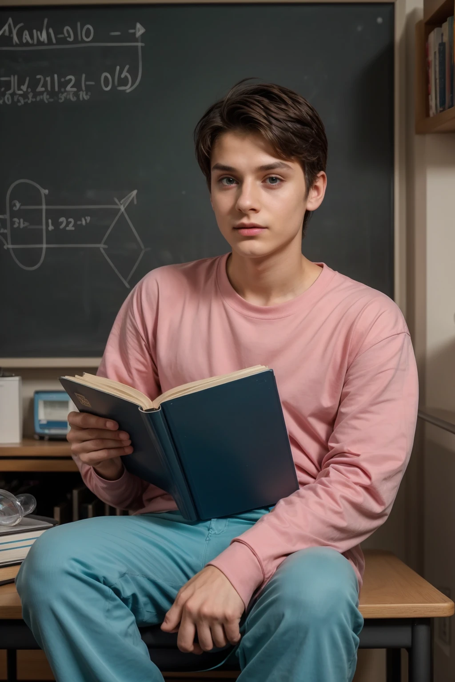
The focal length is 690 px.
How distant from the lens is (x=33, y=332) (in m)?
2.08

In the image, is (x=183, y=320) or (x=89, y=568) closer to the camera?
(x=89, y=568)

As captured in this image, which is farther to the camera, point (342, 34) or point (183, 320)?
point (342, 34)

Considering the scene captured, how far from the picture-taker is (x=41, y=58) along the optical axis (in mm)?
2051

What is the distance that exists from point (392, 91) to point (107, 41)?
0.86 m

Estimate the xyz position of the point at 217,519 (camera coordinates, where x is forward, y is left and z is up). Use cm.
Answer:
(127, 2, -33)

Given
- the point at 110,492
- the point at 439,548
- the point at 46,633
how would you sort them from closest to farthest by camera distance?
1. the point at 46,633
2. the point at 110,492
3. the point at 439,548

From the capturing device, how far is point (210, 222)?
6.78 feet

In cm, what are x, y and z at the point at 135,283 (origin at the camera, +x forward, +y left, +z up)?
(207, 28, 17)

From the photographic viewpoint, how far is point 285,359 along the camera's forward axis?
134 centimetres

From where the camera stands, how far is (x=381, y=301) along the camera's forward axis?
1353 millimetres

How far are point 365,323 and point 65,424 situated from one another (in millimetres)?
1063

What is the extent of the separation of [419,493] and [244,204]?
1.12 m

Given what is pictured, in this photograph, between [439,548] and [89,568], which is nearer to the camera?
[89,568]

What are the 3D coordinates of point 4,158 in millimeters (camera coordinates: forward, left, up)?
(2066, 671, 549)

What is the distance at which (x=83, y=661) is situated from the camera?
101 cm

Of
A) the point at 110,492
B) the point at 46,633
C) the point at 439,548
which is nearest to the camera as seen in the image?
the point at 46,633

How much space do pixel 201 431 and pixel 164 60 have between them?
1367 mm

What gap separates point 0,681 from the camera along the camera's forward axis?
6.43 ft

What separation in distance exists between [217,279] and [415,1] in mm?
1146

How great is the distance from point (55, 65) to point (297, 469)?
1440mm

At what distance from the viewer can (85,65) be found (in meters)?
2.05

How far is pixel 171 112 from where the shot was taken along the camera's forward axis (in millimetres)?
2053
